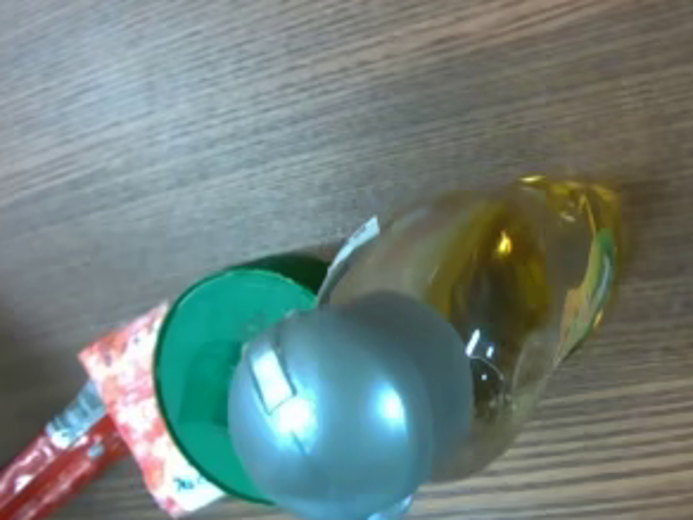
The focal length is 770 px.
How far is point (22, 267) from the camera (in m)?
0.33
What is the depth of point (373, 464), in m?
0.10
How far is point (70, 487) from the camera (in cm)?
32.9
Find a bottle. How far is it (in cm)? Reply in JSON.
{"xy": [388, 385], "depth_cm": 10.1}
